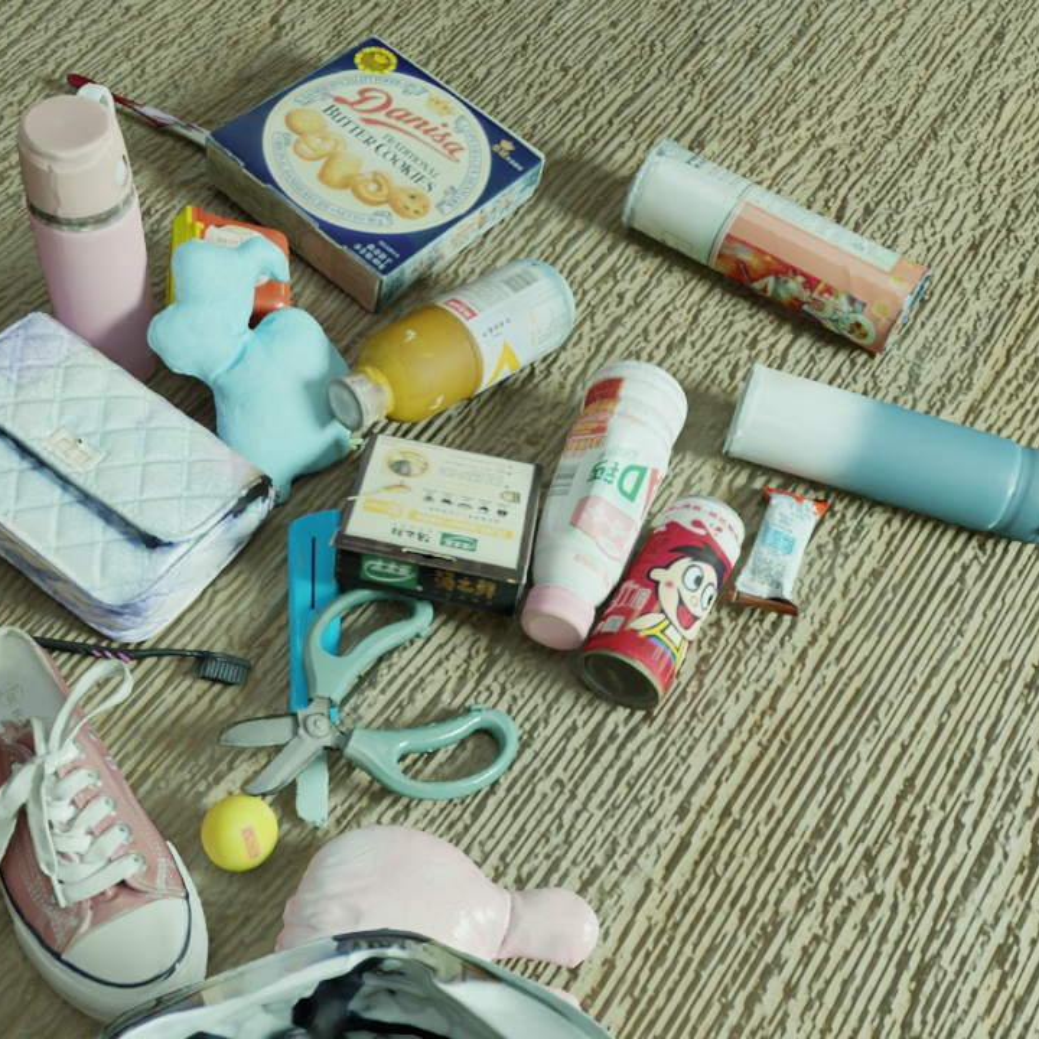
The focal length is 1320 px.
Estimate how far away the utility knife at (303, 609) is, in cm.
77.7
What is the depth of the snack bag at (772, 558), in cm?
83.6
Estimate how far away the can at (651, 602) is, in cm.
79.3
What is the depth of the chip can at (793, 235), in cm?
95.5
